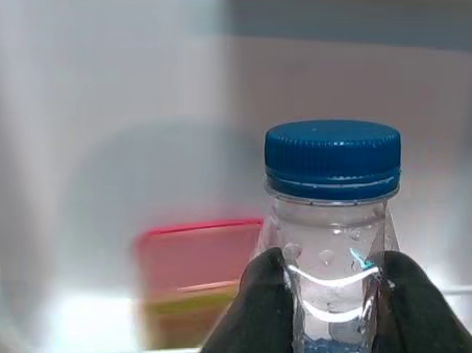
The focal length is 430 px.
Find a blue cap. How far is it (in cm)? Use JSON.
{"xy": [333, 157], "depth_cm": 7.6}
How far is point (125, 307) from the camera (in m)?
0.304
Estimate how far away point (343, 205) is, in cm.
8.1
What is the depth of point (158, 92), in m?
0.253
